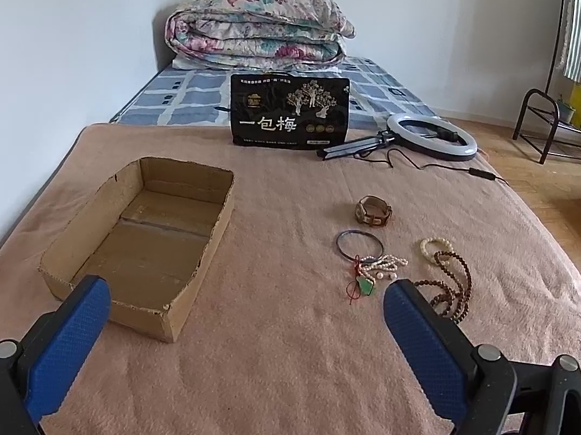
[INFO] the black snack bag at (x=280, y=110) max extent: 23.7 centimetres
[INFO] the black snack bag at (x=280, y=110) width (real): 14.6 centimetres
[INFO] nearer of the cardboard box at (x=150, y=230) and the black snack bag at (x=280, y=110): the cardboard box
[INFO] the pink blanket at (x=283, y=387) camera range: 27.9 centimetres
